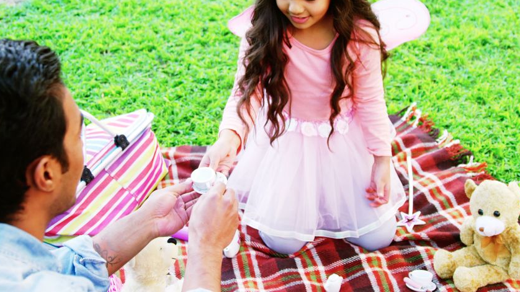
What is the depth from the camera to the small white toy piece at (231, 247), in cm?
258.6
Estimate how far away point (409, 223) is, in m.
2.650
